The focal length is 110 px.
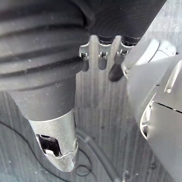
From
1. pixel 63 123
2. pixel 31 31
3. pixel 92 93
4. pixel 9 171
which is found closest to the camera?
pixel 31 31

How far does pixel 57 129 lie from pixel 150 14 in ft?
0.264

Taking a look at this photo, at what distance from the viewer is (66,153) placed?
0.078 m

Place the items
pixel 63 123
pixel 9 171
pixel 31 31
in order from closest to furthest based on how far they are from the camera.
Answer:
pixel 31 31 < pixel 63 123 < pixel 9 171

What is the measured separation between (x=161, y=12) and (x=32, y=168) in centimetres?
127.8

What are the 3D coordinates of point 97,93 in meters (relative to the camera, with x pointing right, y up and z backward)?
(0.039, -0.018, -0.676)

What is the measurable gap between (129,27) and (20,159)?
1.119m

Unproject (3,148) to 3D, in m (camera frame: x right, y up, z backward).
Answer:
(-0.671, -0.440, -0.857)

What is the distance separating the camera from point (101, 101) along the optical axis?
0.685 m

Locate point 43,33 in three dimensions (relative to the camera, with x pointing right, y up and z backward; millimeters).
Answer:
(-16, 19, -39)

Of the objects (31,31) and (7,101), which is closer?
(31,31)

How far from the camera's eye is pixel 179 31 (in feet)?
1.834

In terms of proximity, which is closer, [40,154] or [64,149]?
[64,149]

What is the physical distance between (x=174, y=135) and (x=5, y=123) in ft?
3.251

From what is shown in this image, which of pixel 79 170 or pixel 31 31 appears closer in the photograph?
pixel 31 31

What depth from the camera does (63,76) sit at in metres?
0.048

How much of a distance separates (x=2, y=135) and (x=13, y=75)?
105.8cm

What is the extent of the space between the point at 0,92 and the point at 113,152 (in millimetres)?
835

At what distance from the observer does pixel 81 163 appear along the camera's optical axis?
802 millimetres

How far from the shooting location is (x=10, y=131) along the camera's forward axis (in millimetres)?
807

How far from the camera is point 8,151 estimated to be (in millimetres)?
858

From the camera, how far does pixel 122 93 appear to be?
0.657 metres

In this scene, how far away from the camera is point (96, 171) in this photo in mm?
804
